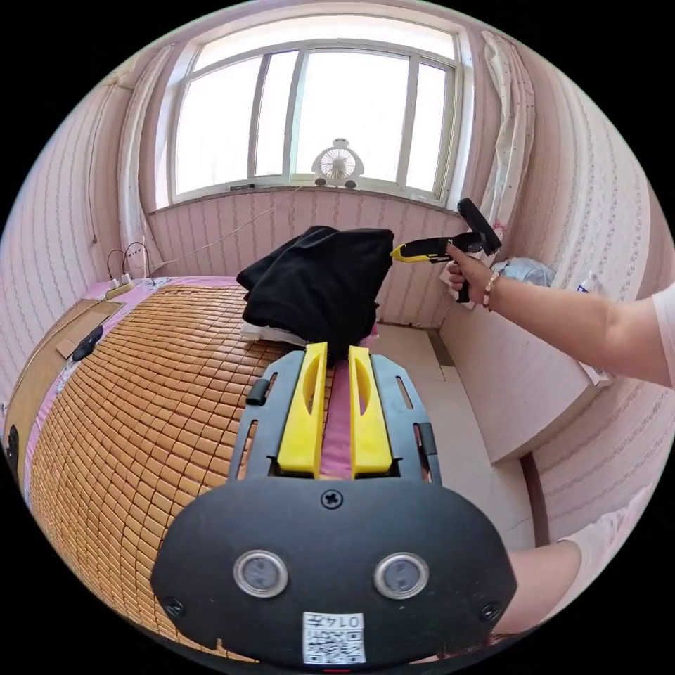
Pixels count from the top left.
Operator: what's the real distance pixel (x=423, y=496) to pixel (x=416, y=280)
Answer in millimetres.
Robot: 1573mm
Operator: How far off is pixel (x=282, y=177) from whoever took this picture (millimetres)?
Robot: 1035mm
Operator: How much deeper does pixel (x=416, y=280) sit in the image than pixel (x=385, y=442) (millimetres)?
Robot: 1345mm
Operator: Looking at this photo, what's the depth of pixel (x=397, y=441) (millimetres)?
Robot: 67mm
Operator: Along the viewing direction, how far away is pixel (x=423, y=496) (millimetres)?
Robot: 45mm
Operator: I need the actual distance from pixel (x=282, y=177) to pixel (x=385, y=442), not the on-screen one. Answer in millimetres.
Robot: 1574mm
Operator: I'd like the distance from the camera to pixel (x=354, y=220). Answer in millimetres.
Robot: 1076mm
